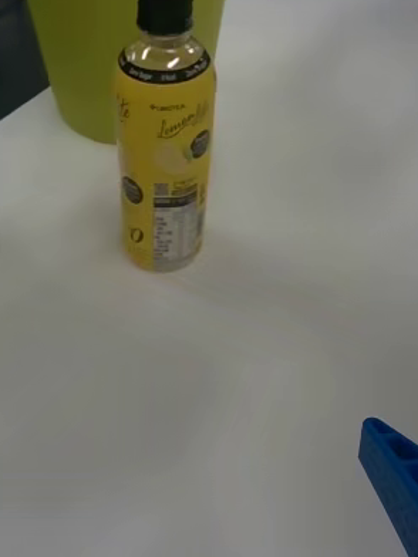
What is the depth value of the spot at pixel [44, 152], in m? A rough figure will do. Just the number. 0.52
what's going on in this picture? a yellow drink bottle with a black cap is on a white table in front of a yellow-green container, with a blue gripper finger at the lower right edge.
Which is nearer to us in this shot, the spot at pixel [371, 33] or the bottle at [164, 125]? bottle at [164, 125]
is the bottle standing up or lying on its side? standing upright
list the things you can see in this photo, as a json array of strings ["yellow bottle with a black cap", "yellow-green container", "white table", "blue gripper finger"]
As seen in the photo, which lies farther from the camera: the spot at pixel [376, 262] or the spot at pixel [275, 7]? spot at pixel [275, 7]
